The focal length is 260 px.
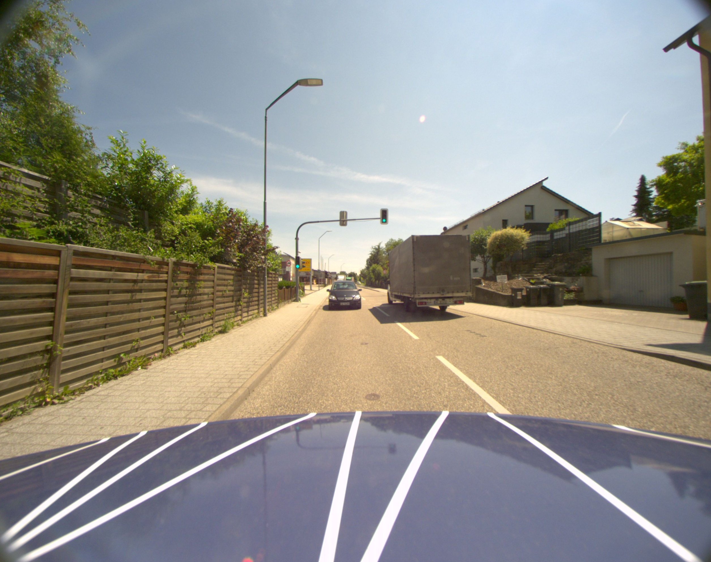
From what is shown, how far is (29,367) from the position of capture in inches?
110

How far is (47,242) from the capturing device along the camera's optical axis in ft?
12.2

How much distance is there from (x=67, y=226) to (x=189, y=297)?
217cm

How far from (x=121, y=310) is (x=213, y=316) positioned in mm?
2876

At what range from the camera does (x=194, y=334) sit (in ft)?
19.1

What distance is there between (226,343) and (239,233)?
4.63 metres

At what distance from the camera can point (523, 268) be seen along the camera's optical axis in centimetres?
1753

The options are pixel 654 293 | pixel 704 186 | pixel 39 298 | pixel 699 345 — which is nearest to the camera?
pixel 39 298

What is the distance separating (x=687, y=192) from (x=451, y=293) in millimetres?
17857

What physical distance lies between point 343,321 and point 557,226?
19321mm

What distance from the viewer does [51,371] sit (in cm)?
301

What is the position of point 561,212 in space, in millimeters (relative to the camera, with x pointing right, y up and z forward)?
(20576, 6751, 25351)

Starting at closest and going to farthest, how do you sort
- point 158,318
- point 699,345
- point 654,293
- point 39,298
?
1. point 39,298
2. point 158,318
3. point 699,345
4. point 654,293

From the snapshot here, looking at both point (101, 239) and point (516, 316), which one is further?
point (516, 316)

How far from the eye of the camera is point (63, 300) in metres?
3.10

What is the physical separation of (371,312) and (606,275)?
36.6 feet

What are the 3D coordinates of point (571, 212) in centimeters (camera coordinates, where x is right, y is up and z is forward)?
(2138, 674, 2511)

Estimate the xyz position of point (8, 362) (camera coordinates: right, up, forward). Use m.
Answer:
(-3.50, -0.82, 2.64)

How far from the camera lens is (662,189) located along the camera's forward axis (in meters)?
16.8

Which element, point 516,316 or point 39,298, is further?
point 516,316

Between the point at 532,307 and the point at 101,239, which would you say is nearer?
the point at 101,239

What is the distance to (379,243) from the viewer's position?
63.7 metres

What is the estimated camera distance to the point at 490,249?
16405mm
